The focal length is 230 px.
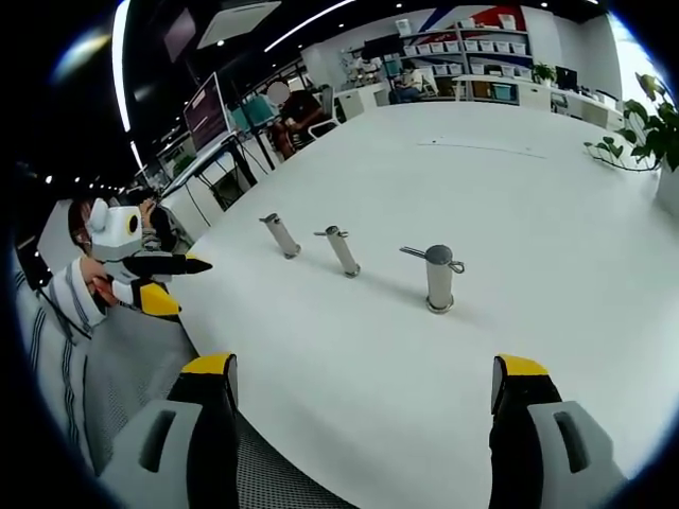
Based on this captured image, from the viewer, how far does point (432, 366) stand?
15.3 centimetres

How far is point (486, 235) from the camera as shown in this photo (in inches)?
8.71

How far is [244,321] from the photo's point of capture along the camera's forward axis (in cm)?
24.7

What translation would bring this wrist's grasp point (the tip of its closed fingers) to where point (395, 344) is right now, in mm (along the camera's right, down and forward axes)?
(31, 10, 51)

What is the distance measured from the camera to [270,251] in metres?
0.330

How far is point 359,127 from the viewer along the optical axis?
71.0 centimetres

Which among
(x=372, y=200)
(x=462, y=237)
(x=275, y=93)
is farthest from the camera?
(x=275, y=93)

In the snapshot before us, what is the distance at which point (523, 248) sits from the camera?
192mm

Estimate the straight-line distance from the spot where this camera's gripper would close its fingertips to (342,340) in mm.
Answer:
72

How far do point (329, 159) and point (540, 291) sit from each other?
1.758 ft

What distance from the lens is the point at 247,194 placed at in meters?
0.581

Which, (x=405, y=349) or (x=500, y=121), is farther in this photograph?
(x=500, y=121)

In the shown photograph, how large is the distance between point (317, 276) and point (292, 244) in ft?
0.217

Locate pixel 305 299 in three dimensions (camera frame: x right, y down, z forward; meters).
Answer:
(-0.054, 0.045, 0.243)

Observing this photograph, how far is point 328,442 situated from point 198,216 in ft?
6.924

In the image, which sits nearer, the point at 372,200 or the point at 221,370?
the point at 221,370

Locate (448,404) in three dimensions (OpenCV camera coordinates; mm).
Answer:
(69, 107, 128)

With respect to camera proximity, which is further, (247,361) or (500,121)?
(500,121)

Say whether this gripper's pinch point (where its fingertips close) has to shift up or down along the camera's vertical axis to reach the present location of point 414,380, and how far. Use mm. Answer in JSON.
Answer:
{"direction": "down", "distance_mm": 32}

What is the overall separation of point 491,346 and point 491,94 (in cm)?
531.6

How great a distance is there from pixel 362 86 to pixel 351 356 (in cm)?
495.7

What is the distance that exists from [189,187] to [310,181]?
5.627ft

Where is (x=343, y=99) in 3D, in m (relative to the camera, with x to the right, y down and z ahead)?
(-0.166, -2.527, 2.899)

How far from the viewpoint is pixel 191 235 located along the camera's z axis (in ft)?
5.496

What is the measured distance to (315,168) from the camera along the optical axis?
1.724 ft

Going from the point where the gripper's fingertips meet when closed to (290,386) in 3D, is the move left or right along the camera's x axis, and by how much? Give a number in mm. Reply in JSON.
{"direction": "left", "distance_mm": 62}

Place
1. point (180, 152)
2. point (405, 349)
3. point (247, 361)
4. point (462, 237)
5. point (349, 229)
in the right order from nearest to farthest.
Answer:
point (405, 349) < point (247, 361) < point (462, 237) < point (349, 229) < point (180, 152)
